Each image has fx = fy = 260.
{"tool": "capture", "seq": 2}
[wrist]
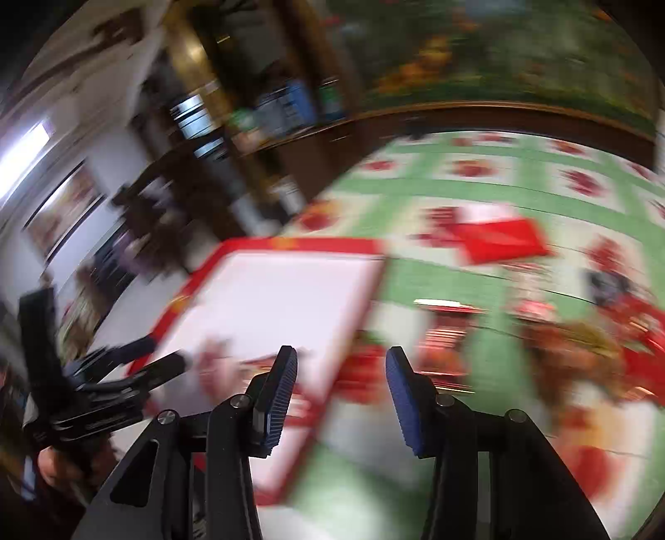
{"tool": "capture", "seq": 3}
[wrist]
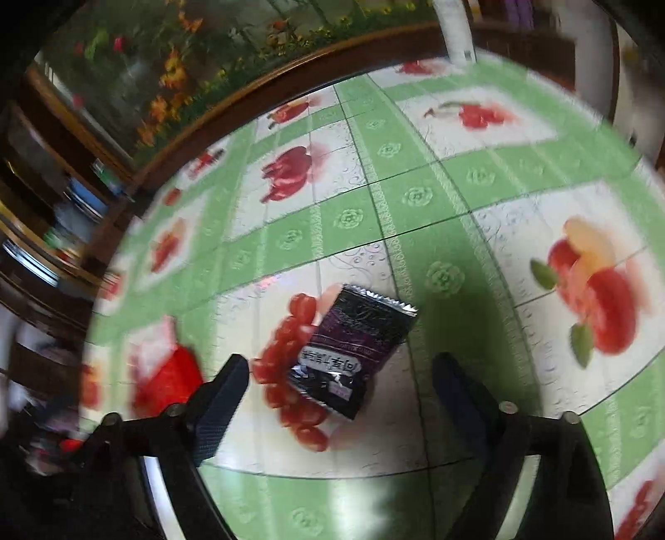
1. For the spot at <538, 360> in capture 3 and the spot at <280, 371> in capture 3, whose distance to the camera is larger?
the spot at <280, 371> in capture 3
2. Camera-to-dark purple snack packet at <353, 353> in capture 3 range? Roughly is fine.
about 12 cm
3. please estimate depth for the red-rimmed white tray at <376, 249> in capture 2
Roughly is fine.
about 25 cm
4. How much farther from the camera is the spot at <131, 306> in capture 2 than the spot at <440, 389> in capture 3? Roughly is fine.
237 cm
